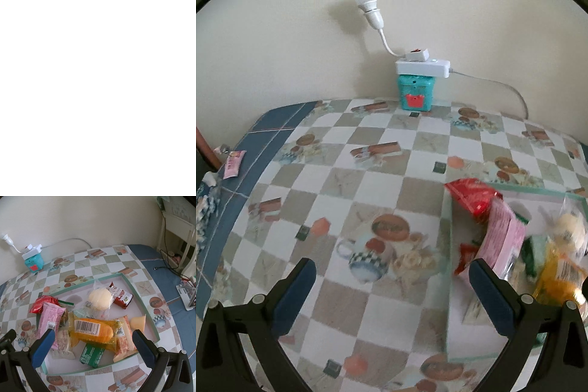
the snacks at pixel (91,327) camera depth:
0.154 m
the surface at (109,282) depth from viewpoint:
0.302 m
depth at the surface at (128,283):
0.275 m
